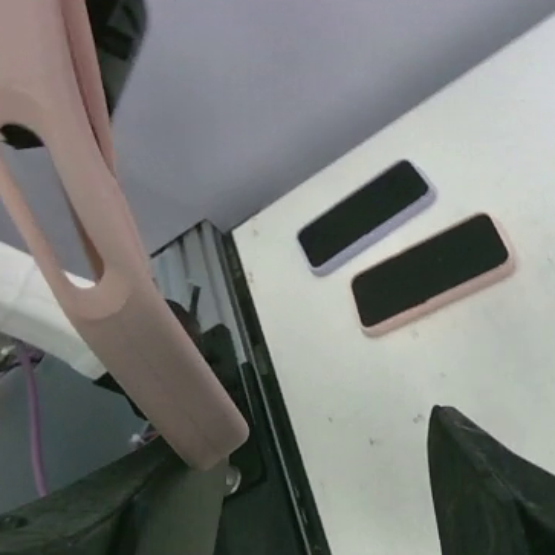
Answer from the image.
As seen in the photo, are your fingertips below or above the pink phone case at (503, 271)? below
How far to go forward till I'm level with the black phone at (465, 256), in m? ~0.326 m
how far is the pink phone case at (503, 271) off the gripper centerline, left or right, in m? right: 0.142 m
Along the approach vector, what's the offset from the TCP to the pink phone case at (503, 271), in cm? ~29.9 cm
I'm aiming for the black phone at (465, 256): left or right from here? right
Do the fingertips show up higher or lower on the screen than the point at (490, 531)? higher
